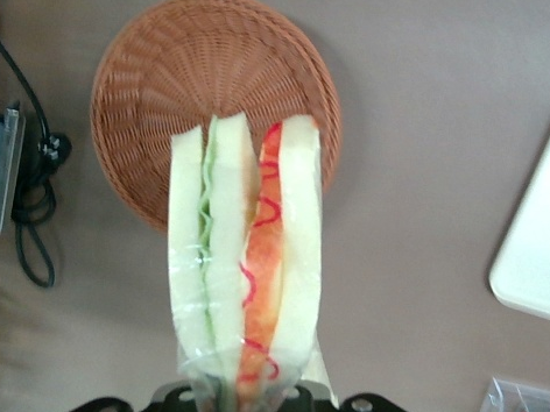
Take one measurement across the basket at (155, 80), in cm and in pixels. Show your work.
Real span ≈ 28.5 cm
Edges: (91, 134), (329, 73)
Apparent span = √((329 - 91)² + (134 - 73)²) = 246 px
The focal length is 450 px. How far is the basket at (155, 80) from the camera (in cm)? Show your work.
Depth = focal length × real span / apparent span = 450 × 28.5 / 246 = 52.1 cm
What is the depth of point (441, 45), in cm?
51.6
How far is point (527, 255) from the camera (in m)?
0.559
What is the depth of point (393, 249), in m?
0.579
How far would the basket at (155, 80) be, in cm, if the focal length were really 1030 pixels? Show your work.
Depth = focal length × real span / apparent span = 1030 × 28.5 / 246 = 119.3 cm
